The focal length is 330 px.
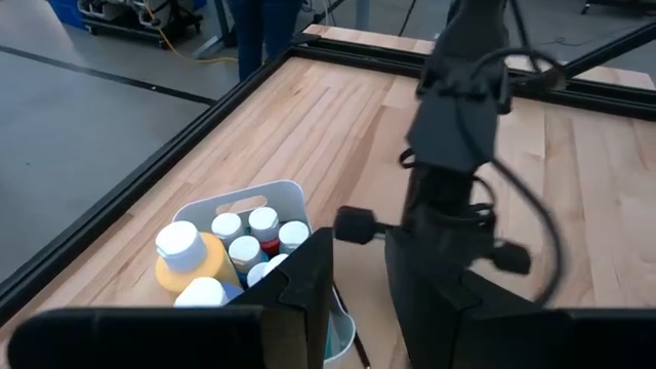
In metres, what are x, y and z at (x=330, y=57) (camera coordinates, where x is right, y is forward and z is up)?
(0.000, 0.727, 0.285)

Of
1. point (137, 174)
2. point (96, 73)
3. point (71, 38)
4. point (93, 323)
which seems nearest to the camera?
point (93, 323)

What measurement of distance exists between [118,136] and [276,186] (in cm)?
201.2

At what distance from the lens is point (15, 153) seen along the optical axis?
1874mm

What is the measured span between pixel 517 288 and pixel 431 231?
0.175 m

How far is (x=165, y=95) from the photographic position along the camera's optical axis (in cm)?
226.1

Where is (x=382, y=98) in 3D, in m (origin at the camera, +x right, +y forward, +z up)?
(0.098, 0.627, 0.168)

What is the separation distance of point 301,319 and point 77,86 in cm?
302.9

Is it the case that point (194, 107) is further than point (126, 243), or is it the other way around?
point (194, 107)

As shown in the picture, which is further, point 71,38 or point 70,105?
point 71,38

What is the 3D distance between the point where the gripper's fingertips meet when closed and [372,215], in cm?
21.1

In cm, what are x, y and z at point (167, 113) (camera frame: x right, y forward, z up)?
(-104.7, 211.7, 47.7)

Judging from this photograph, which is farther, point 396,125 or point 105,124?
point 105,124

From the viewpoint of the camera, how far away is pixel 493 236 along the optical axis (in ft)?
0.843

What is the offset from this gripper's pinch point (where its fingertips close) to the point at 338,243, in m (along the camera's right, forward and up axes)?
(0.000, 0.301, -0.050)

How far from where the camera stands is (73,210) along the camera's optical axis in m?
1.575

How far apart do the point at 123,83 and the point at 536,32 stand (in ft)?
10.736

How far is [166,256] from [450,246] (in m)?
0.203

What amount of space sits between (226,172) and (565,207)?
479 mm

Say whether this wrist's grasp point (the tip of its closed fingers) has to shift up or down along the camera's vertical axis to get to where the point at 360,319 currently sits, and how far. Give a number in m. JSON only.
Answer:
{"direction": "down", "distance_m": 0.118}

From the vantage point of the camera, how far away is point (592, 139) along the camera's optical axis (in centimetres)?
53.3

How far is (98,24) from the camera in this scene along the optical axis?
2830mm

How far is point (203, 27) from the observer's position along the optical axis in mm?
2976

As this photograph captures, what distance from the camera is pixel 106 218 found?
42.9 cm

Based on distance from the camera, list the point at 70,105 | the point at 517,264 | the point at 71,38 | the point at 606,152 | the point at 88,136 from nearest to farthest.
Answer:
the point at 517,264
the point at 606,152
the point at 88,136
the point at 70,105
the point at 71,38

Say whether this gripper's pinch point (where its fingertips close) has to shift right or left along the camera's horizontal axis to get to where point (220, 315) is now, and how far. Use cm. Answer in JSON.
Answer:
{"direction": "left", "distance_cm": 2.1}

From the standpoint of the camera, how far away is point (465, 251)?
255 millimetres
